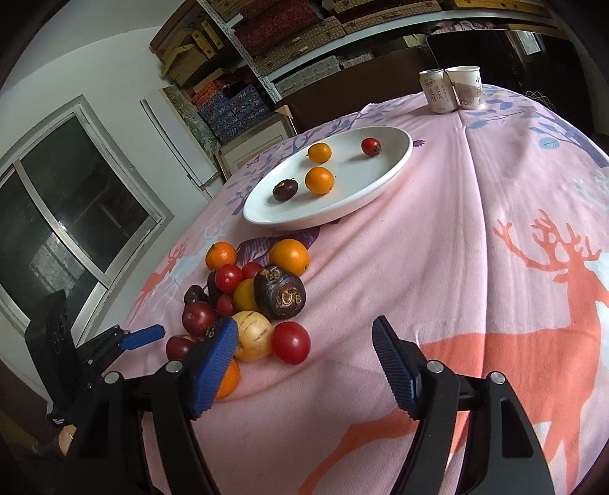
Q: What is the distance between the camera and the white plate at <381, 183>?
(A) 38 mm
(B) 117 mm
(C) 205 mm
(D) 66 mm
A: C
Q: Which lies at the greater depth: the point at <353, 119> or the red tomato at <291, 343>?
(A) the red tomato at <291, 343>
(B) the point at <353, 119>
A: B
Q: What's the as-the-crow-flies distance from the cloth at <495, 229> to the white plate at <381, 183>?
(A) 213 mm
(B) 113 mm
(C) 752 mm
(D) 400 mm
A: B
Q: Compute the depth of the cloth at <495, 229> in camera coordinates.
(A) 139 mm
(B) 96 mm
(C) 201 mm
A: A
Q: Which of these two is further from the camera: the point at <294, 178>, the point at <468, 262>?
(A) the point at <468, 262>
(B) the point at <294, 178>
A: B
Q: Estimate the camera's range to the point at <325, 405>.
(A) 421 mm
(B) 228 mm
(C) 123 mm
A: C
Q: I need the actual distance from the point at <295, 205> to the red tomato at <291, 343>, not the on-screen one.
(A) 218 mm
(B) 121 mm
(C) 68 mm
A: A
